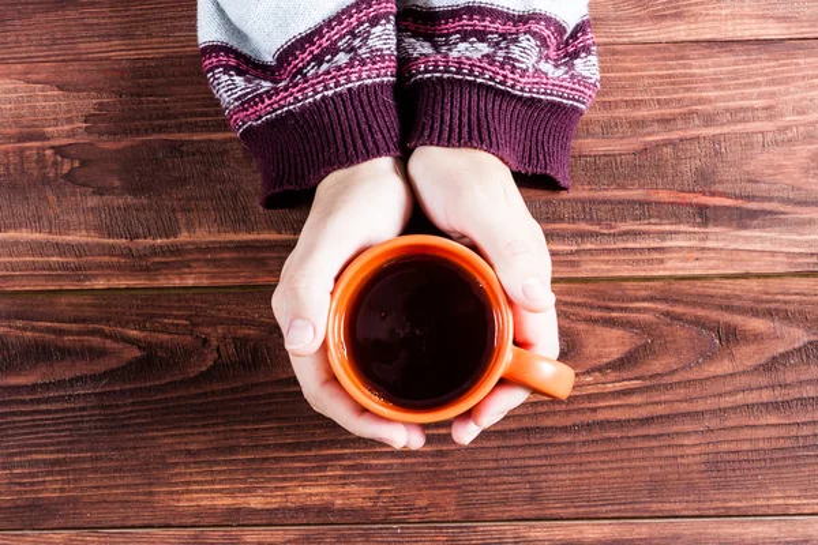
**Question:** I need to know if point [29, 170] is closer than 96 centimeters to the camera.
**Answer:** Yes

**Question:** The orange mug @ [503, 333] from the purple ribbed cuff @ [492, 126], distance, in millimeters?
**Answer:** 127 millimeters

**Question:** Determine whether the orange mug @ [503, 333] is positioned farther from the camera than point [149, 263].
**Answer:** No

